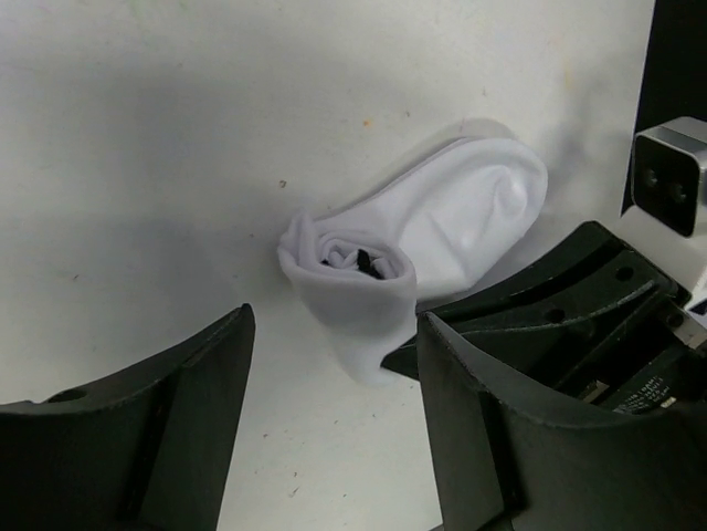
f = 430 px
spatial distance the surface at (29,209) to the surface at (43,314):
3 centimeters
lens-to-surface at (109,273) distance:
14 centimeters
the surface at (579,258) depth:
20 centimeters
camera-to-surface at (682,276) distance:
19 centimeters
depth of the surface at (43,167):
12 centimeters
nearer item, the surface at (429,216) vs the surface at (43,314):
the surface at (43,314)
